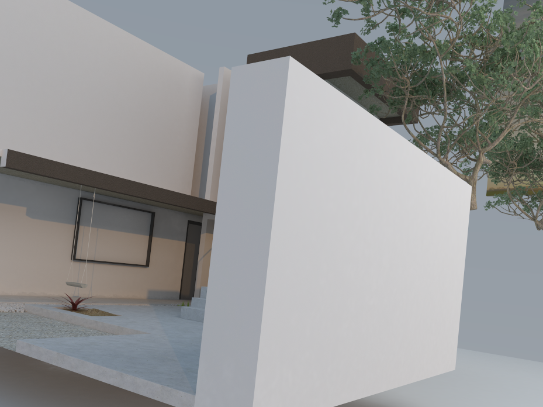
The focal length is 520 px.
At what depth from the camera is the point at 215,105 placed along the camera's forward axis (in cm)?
1296

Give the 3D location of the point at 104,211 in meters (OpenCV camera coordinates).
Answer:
(-3.58, 0.19, 11.11)

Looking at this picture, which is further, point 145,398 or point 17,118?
point 17,118

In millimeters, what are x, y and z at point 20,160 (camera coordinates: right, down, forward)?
(-3687, -623, 7703)

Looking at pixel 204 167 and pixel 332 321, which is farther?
pixel 204 167

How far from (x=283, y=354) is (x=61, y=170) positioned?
20.1ft

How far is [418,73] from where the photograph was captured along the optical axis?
9133 millimetres

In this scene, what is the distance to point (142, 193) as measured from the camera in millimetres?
9500

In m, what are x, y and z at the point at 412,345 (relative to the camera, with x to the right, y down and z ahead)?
(1.46, 1.46, 5.19)

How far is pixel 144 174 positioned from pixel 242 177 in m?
9.03

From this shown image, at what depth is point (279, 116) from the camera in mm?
3326

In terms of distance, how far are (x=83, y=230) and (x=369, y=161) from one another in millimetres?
7988

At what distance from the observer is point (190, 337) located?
19.7 feet

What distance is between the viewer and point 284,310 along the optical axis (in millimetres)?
3338

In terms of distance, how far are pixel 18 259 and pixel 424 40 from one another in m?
8.06

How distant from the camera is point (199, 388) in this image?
335 centimetres

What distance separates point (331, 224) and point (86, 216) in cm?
817

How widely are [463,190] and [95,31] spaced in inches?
327

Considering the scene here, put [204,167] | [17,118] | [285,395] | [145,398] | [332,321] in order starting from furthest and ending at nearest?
[204,167] → [17,118] → [145,398] → [332,321] → [285,395]

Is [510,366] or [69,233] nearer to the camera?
[69,233]

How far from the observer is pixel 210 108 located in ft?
46.6

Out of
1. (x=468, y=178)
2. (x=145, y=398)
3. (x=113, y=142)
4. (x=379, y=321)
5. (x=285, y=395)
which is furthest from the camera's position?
(x=113, y=142)

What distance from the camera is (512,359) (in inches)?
524
